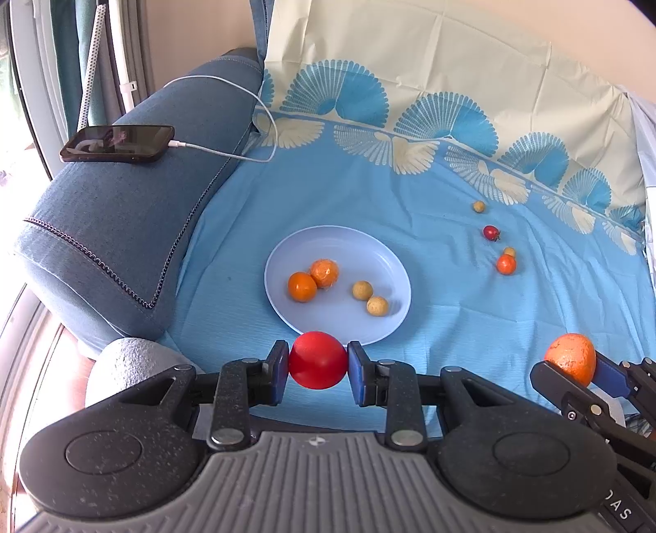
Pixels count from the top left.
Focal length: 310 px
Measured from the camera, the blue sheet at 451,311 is 16.1in away.
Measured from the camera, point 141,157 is 11.8in away.
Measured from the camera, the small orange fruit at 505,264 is 18.5in away.
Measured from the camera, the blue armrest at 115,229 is 10.5in away.
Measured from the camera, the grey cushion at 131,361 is 10.1in away.
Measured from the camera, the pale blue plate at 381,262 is 17.5in away.
